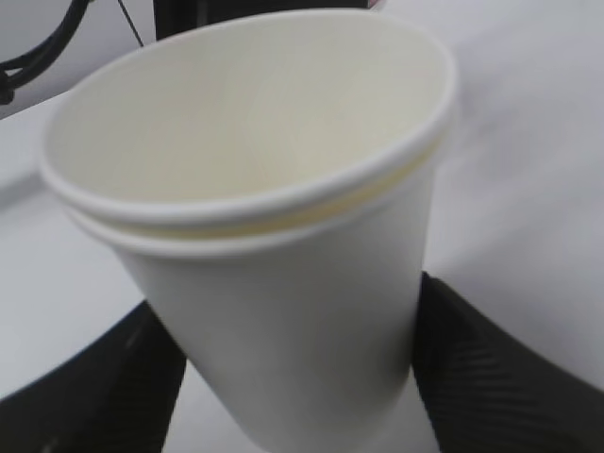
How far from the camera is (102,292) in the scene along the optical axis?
10.47 inches

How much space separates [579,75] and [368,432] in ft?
0.891

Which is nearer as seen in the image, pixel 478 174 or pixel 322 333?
pixel 322 333

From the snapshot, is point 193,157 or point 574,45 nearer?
point 193,157

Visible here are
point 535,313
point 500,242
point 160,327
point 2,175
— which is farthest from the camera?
point 2,175

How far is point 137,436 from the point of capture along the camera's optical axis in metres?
0.085

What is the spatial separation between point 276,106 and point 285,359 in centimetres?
6.2

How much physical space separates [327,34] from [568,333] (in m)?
0.132

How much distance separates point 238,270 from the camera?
66mm

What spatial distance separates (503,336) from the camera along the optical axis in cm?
8.9

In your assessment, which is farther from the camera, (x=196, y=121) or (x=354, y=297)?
(x=196, y=121)

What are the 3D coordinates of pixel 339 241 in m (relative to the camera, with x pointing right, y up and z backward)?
(0.005, -0.005, -0.067)

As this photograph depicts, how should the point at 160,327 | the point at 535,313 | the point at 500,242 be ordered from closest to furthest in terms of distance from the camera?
1. the point at 160,327
2. the point at 535,313
3. the point at 500,242

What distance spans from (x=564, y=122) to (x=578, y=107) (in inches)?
0.68

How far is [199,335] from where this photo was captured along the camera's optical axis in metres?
0.084

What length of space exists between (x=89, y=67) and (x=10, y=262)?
0.502 m

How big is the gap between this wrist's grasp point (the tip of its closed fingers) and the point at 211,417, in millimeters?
86

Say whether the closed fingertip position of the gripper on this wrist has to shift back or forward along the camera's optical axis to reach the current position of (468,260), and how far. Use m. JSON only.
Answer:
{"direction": "forward", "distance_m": 0.081}

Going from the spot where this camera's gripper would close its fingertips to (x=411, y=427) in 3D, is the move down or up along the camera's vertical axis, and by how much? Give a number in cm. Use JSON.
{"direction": "down", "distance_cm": 4.6}

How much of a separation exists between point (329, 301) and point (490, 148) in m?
0.216

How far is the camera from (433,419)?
4.16 inches

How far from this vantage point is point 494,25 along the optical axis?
396 mm

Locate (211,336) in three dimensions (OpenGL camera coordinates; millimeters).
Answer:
(-16, -22, -82)

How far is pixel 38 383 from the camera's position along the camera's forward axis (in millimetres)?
75

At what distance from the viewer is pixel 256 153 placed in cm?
12.2

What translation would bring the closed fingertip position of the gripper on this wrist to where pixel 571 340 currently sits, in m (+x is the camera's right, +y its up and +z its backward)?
(0.093, -0.019, -0.039)

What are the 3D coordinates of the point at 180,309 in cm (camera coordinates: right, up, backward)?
(-2.1, -1.7, -7.8)
